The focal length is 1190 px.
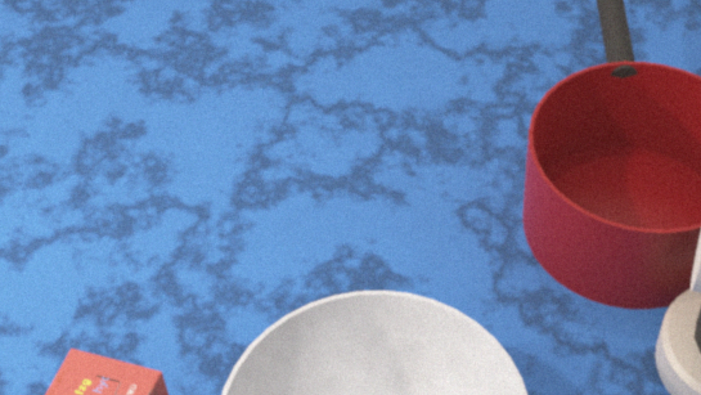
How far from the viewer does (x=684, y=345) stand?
0.817 metres

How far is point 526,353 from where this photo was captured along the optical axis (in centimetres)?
86.0

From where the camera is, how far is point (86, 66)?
1071 millimetres

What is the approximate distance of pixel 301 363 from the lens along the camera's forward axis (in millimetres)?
817

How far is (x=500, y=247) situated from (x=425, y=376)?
5.72 inches

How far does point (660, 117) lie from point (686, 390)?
24.1cm

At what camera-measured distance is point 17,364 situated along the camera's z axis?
0.871 m

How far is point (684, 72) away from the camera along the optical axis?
2.968 feet

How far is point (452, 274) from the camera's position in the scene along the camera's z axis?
35.73 inches

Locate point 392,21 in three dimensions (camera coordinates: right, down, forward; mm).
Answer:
(39, -162, 1096)

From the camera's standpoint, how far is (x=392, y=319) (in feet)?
2.685

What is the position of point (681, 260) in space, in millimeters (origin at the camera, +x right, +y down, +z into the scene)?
(234, 45, 834)
